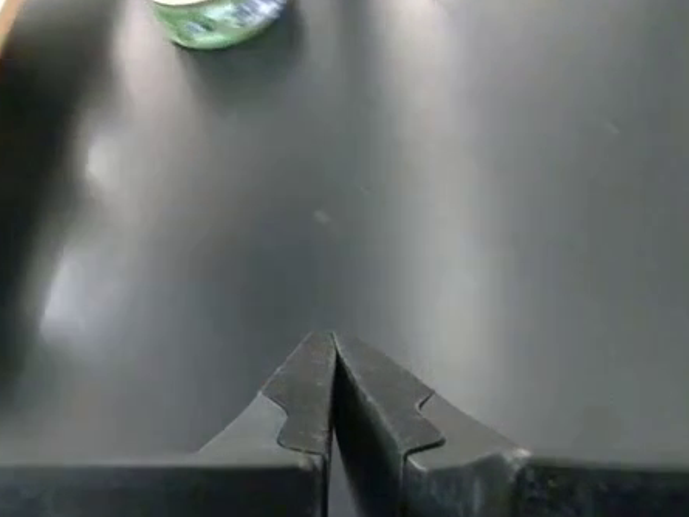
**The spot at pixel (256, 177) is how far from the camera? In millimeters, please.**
235 millimeters

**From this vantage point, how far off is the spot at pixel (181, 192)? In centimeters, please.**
23.9 centimeters

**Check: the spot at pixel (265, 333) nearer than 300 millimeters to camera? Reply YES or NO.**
YES

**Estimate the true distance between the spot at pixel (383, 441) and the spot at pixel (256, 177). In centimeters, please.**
18.3 centimeters

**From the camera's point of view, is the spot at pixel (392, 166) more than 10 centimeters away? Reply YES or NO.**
YES

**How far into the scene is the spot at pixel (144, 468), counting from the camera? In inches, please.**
1.3 inches

